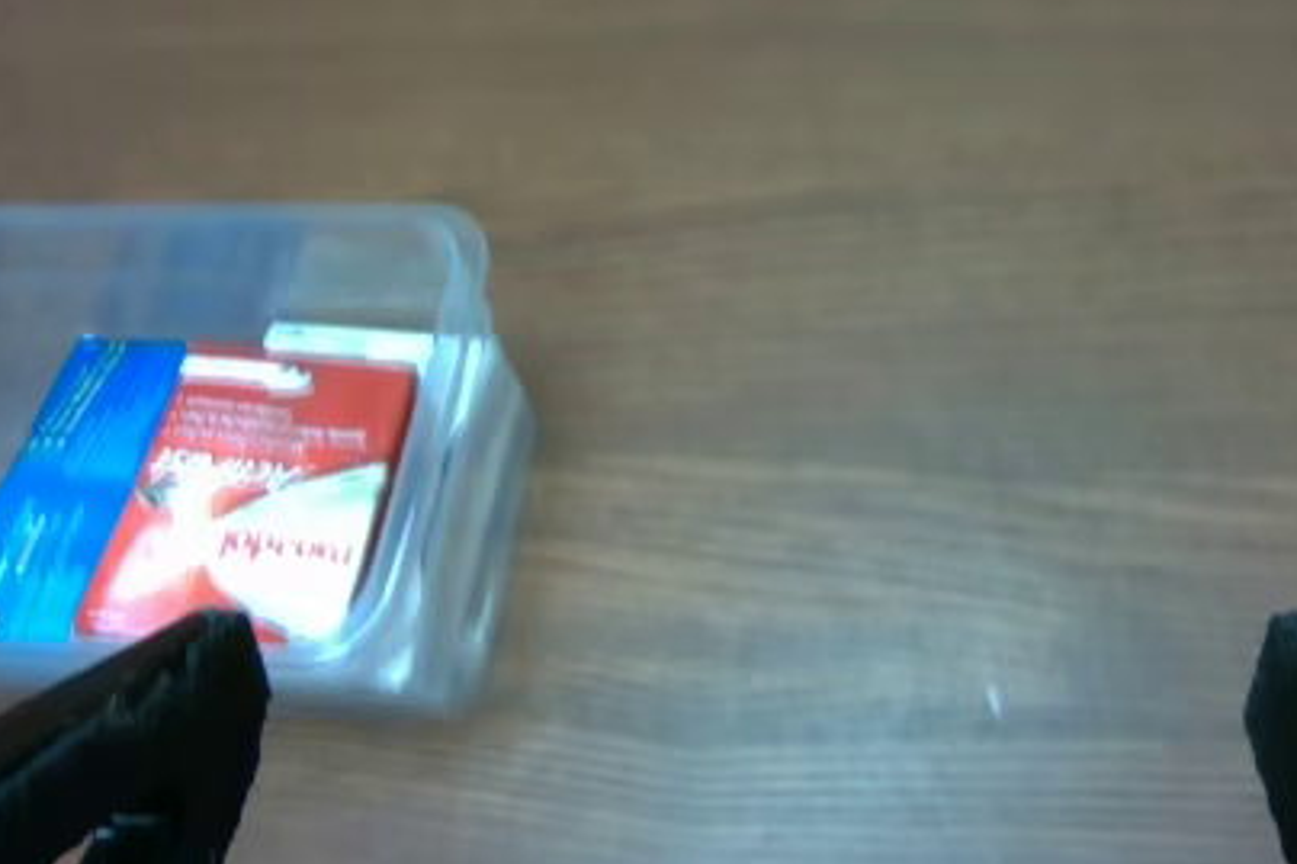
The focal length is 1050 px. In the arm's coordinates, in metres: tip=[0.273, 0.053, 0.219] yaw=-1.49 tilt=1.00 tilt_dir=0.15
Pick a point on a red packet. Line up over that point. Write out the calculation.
Red packet: pixel (248, 521)
Where the gripper would land: (832, 858)
Offset right in the picture ≈ -0.155 m
Offset up in the picture ≈ 0.078 m
Picture right, in the arm's axes = (cos(yaw), sin(yaw)) = (cos(-1.49), sin(-1.49)) = (0.081, -0.997)
Picture up, in the arm's axes = (-sin(yaw), cos(yaw)) = (0.997, 0.081)
Move = offset right * picture right + offset up * picture up = -0.155 * (0.081, -0.997) + 0.078 * (0.997, 0.081) = (0.065, 0.161) m
New position = tip + move = (0.273, 0.053) + (0.065, 0.161) = (0.338, 0.214) m
Length of the move = sqrt(0.065^2 + 0.161^2) = 0.174 m
Lined up before moving (within 0.02 m)? 0.174 >= 0.02, so no
